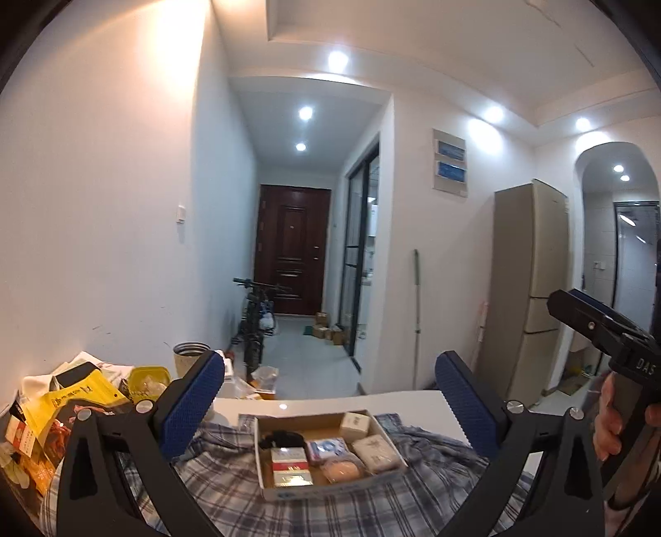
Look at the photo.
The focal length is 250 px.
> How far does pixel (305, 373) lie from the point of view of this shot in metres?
About 2.29 m.
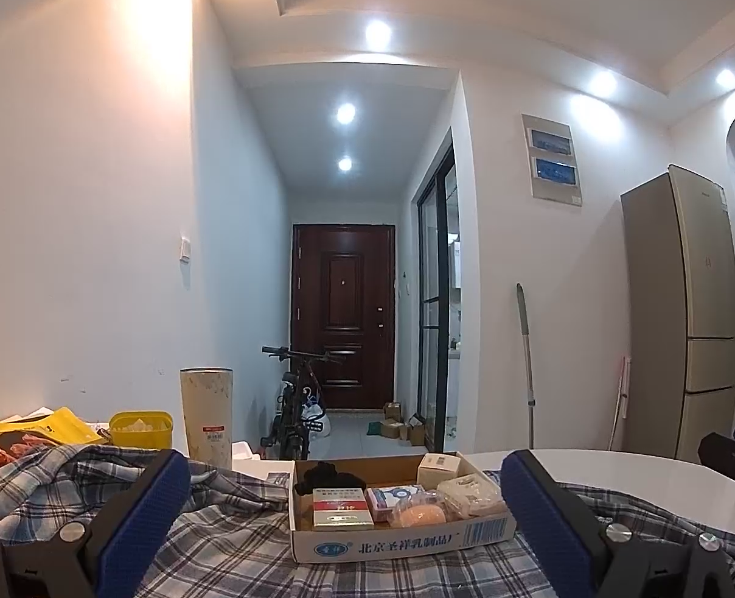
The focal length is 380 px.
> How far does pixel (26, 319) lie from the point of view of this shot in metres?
About 0.52 m.
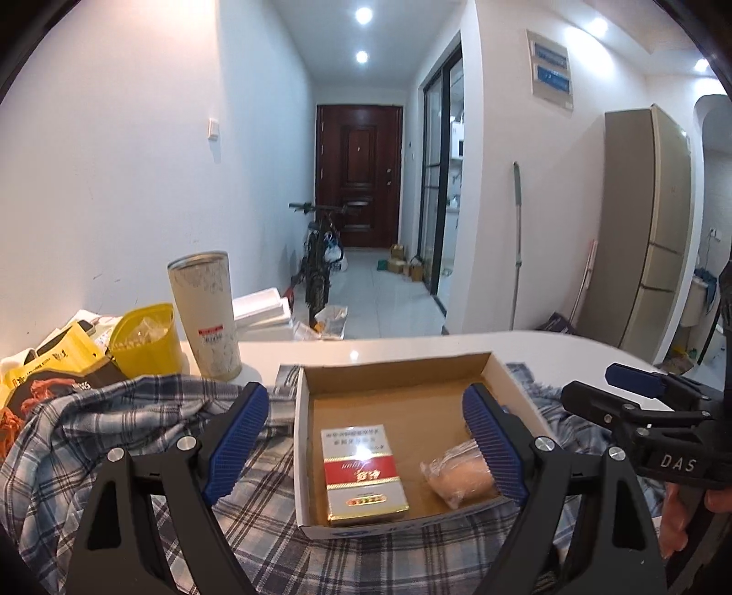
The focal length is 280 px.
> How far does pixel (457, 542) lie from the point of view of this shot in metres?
About 0.16 m.
